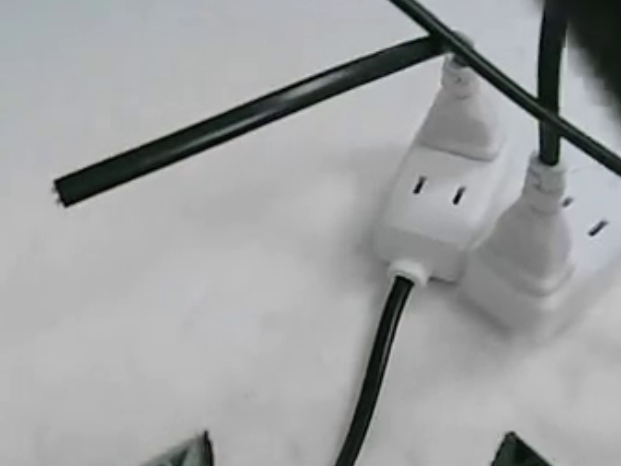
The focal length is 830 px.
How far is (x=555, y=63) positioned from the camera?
0.617 feet

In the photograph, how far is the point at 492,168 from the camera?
261mm

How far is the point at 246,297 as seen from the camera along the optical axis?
263mm

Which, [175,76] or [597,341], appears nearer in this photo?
[597,341]

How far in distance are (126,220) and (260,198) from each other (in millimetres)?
48

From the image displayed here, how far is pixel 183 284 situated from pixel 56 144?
0.292ft

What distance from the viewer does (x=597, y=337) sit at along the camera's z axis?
0.244 m

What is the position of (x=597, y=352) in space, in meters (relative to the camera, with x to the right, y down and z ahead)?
(0.082, 0.034, 0.241)

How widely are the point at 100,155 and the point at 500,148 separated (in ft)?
0.474

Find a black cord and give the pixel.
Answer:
(358,426)

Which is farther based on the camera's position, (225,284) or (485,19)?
(485,19)

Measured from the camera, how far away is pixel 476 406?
0.233 metres

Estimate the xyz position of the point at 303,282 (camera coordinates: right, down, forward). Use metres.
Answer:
(-0.002, 0.016, 0.265)

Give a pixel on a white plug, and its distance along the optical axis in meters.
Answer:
(538, 210), 0.217 meters

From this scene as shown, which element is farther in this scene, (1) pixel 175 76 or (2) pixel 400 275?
(1) pixel 175 76

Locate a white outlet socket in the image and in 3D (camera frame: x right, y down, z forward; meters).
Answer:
[433, 203], at (0.037, -0.009, 0.256)

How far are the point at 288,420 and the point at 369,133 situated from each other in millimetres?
117

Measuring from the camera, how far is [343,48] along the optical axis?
33.7 cm

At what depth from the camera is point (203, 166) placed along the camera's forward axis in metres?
0.302

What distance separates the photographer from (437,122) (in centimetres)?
26.1
